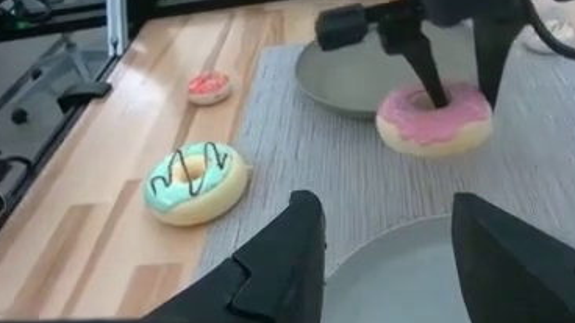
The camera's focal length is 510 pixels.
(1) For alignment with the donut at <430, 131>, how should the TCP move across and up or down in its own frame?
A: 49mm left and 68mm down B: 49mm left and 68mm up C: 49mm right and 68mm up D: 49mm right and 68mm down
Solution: D
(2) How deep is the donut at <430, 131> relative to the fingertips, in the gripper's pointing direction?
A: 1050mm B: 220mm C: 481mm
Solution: B
